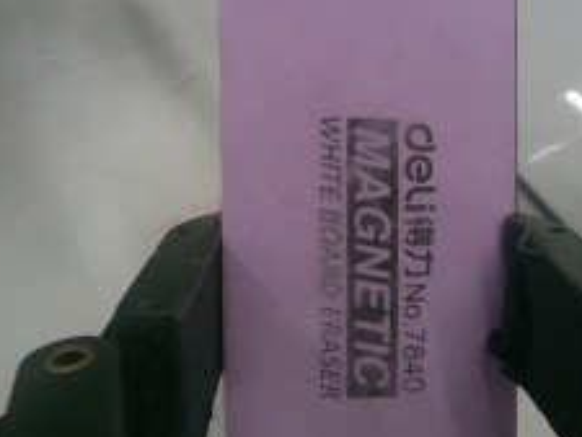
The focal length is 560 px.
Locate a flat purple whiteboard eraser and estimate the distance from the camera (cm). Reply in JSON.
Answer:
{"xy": [368, 226], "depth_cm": 9.4}

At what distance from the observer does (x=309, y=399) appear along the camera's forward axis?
0.308ft

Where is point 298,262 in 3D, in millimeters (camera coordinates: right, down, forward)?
(1, 7, 94)

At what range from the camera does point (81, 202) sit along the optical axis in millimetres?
226

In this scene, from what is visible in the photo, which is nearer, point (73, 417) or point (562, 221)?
point (73, 417)

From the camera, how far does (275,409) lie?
0.094 m

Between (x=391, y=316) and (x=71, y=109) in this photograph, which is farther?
(x=71, y=109)

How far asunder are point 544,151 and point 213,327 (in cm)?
18.7

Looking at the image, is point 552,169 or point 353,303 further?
point 552,169

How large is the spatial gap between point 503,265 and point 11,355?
16.6cm

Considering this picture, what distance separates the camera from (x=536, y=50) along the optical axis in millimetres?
262

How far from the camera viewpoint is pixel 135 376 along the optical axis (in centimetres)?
7.1

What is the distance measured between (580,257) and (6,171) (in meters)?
0.228

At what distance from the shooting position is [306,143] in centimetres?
9.3

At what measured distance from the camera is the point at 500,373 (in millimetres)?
94

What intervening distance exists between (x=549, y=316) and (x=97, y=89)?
0.238m

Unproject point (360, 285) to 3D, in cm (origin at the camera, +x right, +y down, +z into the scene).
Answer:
(1.2, 1.1, 9.4)

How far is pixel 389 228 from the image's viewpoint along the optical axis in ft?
0.308
